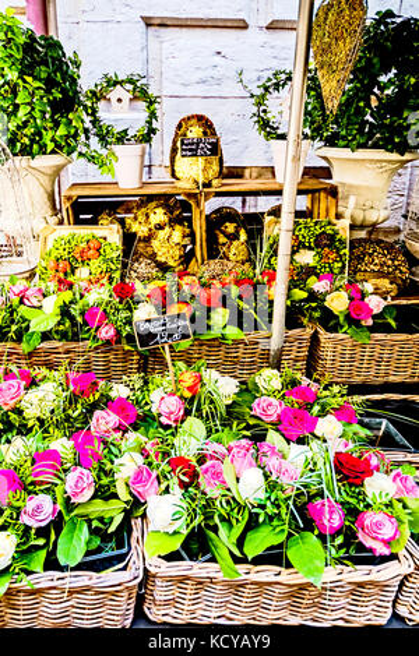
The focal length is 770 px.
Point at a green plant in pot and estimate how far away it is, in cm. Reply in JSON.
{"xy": [125, 138], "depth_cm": 236.8}
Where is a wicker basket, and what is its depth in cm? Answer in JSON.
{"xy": [273, 593], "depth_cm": 124.1}
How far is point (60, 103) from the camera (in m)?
2.206
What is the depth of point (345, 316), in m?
1.956
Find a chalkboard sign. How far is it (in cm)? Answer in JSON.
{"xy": [162, 331], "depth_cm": 145.6}
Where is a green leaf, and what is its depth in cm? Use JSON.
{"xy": [307, 556], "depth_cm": 122.7}
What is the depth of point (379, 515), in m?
1.243
